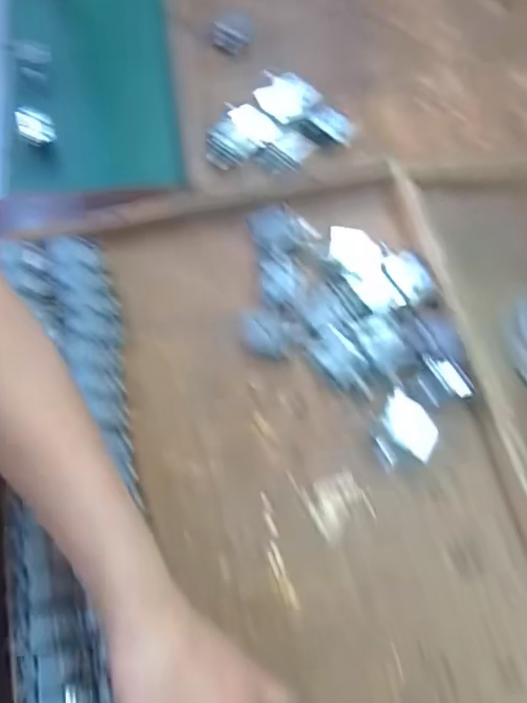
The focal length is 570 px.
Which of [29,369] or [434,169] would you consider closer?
[29,369]

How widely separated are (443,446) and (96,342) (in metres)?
0.289

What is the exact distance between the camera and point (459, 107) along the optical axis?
0.627 m

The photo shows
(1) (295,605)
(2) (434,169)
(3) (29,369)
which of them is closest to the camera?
(3) (29,369)

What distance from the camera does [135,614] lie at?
12.58 inches

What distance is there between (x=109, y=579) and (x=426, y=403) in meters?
0.277

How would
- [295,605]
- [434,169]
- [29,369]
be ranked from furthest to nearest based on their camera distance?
1. [434,169]
2. [295,605]
3. [29,369]

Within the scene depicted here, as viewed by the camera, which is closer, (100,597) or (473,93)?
(100,597)

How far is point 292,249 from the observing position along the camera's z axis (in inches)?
20.35

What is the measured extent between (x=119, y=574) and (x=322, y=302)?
27.9 cm

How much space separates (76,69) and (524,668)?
2.631 ft

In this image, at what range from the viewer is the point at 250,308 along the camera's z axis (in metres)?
0.493

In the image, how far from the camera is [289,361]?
1.601ft

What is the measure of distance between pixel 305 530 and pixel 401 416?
0.117m

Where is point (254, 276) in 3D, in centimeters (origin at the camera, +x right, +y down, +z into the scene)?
(-1.1, -6.9, 50.2)

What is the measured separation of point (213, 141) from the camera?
573mm

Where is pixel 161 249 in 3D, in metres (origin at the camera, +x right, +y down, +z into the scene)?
(-0.096, -0.096, 0.506)

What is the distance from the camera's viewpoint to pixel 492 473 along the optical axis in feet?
1.569

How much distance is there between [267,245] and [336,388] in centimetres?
14.1

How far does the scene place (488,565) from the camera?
0.469 metres

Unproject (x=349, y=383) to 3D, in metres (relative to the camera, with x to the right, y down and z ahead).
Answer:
(0.067, 0.023, 0.487)

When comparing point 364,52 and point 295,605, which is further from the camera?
point 364,52

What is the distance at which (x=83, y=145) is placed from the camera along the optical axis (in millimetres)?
851
